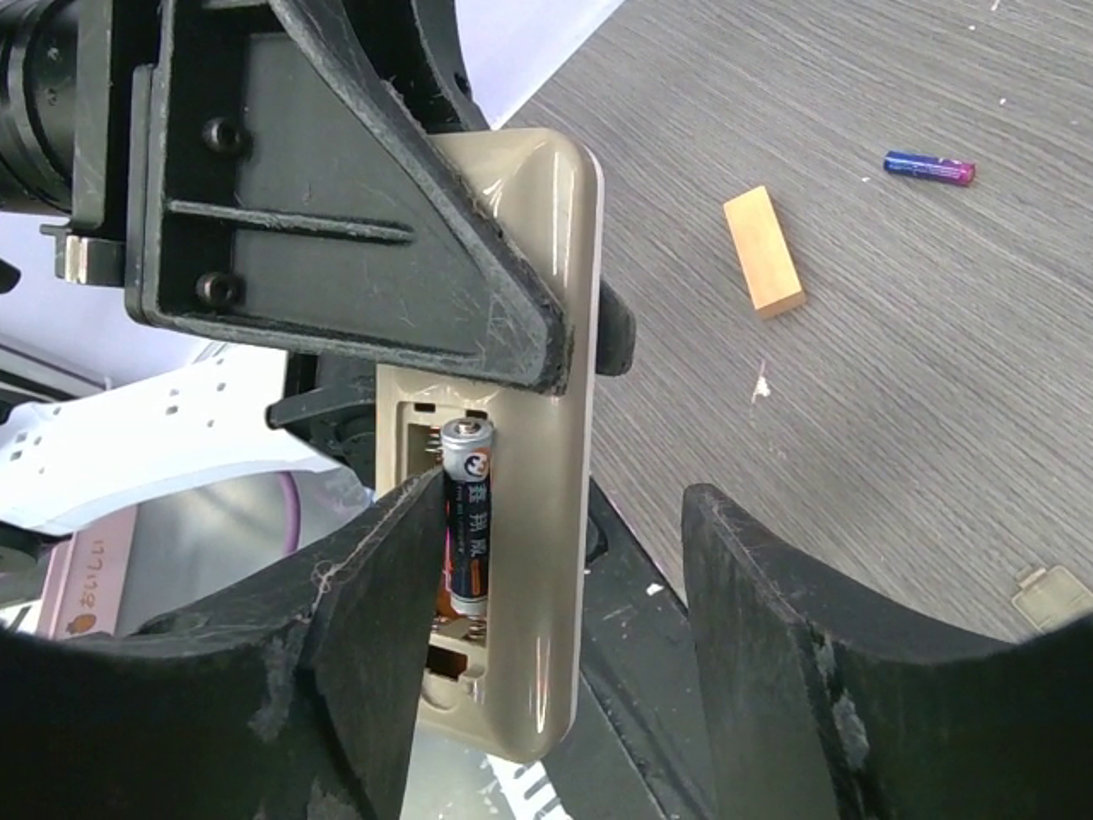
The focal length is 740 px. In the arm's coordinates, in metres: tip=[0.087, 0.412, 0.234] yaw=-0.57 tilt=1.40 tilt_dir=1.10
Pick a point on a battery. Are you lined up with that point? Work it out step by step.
Battery: at (468, 434)
Where the gripper would land if lowered straight down: (828, 657)
Offset right in the picture ≈ -0.011 m
Offset up in the picture ≈ 0.010 m
Picture right, in the arm's axes = (cos(yaw), sin(yaw)) = (cos(-0.57), sin(-0.57)) = (0.842, -0.540)
Picture up, in the arm's axes = (-sin(yaw), cos(yaw)) = (0.540, 0.842)
Move = offset right · picture right + offset up · picture up = -0.011 · (0.842, -0.540) + 0.010 · (0.540, 0.842) = (-0.004, 0.014) m
New position = tip + move = (0.087, 0.412) + (-0.004, 0.014) = (0.083, 0.426) m
Distance to move = √((-0.004)² + 0.014²) = 0.015 m
Lined up (within 0.02 m)? 0.015 < 0.02, so yes
